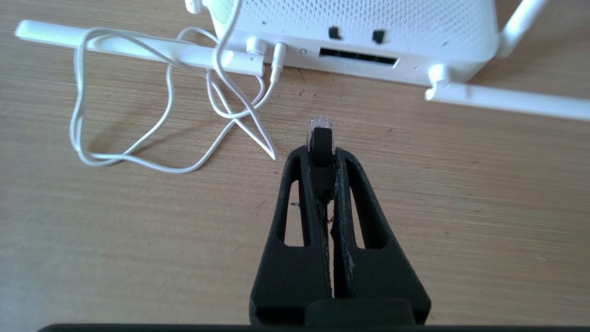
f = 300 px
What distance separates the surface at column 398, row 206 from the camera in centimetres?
20.0 cm
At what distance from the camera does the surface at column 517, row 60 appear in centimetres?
24.3 cm
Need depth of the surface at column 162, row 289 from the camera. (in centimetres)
17.6 cm
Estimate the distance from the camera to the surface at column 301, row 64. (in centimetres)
22.1 cm
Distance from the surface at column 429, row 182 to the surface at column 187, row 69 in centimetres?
18.3 cm
